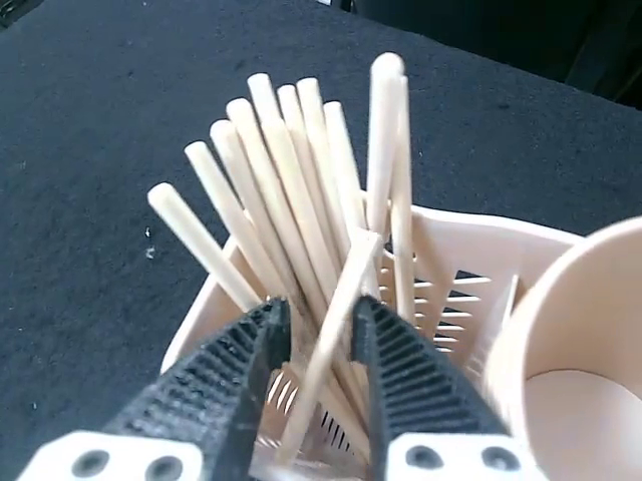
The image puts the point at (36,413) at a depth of 269 millimeters.
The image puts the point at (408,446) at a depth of 77 millimeters.
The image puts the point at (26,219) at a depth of 328 millimeters.
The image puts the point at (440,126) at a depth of 306 millimeters.
